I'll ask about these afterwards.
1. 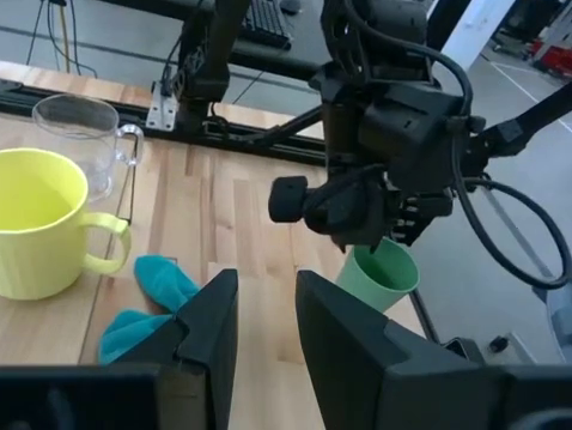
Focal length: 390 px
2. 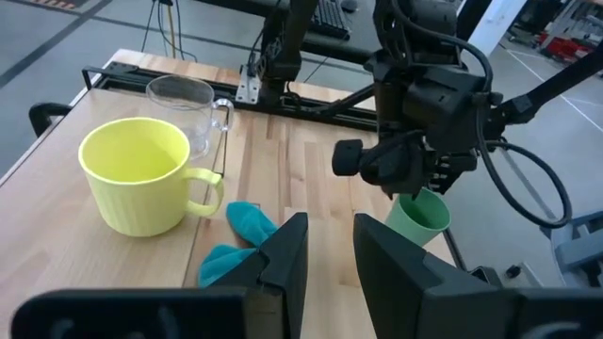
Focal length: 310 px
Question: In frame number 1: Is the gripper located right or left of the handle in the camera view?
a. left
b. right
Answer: b

